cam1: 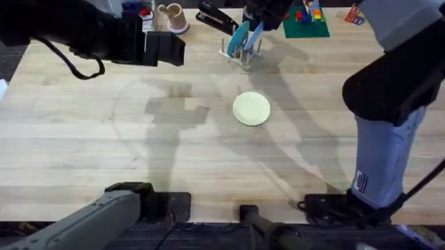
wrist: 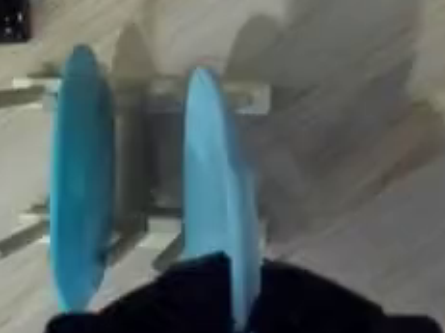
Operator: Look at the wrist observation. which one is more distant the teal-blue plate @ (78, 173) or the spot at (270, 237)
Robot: the spot at (270, 237)
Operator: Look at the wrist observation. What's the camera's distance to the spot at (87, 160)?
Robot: 25.7 cm
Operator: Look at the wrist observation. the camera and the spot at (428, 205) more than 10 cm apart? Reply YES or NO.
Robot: YES
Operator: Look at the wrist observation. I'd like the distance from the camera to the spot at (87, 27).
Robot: 35.5 cm
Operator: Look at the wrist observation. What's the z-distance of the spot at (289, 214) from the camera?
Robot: 35.5 cm
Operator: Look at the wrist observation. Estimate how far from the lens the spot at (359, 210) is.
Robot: 35.0 cm
